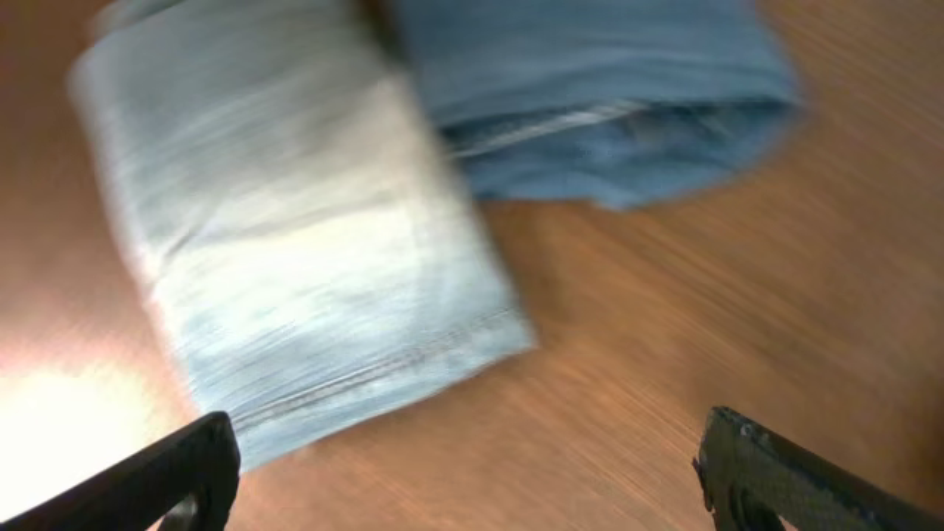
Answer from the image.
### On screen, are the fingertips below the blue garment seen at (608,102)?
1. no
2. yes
2.

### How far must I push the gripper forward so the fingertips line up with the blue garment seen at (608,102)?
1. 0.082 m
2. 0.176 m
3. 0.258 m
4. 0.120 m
2.

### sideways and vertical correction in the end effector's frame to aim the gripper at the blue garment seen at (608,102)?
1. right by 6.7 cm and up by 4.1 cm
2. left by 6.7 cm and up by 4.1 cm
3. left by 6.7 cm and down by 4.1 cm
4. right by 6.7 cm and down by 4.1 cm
1.

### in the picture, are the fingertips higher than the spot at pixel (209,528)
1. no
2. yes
2.

